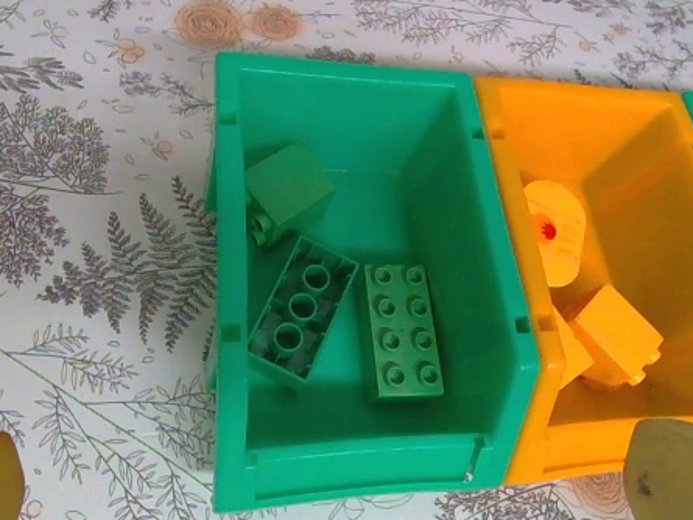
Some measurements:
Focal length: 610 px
Which side would I find the green lego seen at x=404, y=361 on relative to my fingers, left or right?
right
Which side would I find the yellow brick seen at x=622, y=343 on relative to my fingers, left or right?
right
Which side would I find the orange bin seen at x=664, y=237 on relative to my fingers, left or right?
right
Depth to the green lego seen at x=404, y=361, please.
0.278 meters
Please say distance from gripper finger tip until the green brick seen at x=316, y=276.
0.199 meters
How far ahead, along the approach direction, is the orange bin seen at x=664, y=237 from the gripper fingers?
0.211 meters
Still short of the yellow brick seen at x=622, y=343 after the jaws advance 0.26 meters straight ahead? Reply YES or NO.
NO
